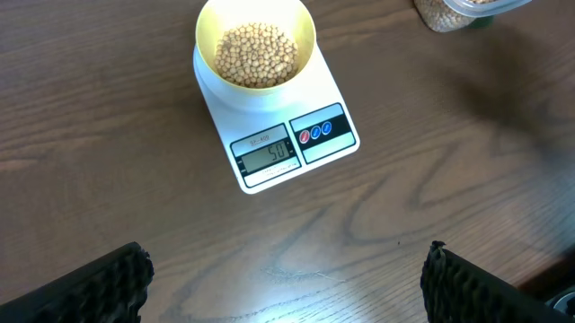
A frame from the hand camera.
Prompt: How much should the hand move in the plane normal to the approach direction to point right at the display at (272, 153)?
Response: 1.9 cm left; 6.5 cm down

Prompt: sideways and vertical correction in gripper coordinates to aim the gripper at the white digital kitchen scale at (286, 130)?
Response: 0.4 cm left; 4.3 cm down

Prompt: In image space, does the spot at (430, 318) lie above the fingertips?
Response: no

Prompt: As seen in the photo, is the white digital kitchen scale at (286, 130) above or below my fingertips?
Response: above

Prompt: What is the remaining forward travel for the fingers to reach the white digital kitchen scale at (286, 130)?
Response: 24.6 cm

